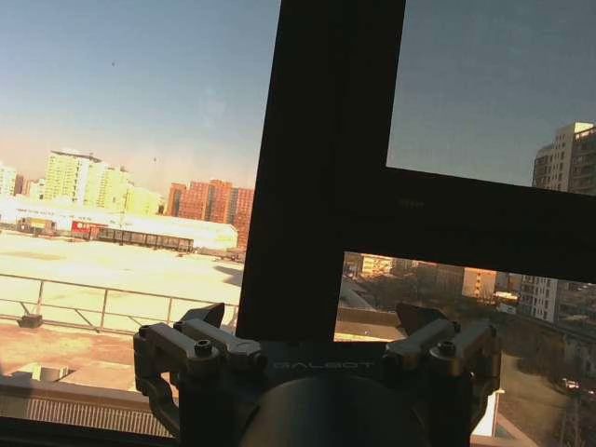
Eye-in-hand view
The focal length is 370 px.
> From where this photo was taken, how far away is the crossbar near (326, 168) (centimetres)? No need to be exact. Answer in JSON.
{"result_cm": 30}
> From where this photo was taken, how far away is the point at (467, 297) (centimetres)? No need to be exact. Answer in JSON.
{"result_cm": 32}
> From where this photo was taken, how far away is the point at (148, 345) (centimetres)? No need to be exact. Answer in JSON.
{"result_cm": 15}
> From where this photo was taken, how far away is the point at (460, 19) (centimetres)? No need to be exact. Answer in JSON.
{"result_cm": 31}
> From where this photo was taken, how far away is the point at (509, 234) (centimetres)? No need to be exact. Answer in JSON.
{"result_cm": 29}
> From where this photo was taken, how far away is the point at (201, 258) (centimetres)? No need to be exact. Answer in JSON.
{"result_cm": 33}
